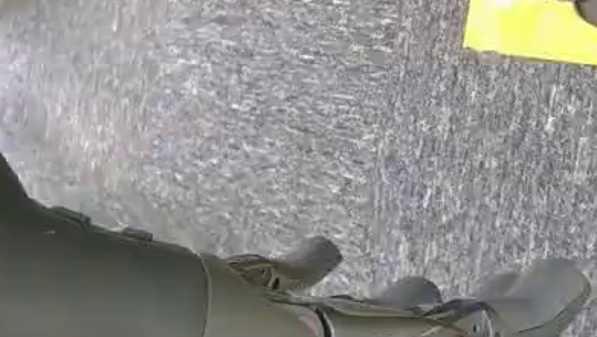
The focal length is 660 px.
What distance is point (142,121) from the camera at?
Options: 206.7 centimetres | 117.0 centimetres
117.0 centimetres

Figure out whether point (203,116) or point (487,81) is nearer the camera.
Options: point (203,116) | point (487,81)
point (487,81)

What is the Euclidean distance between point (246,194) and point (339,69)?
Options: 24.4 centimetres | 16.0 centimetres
24.4 centimetres

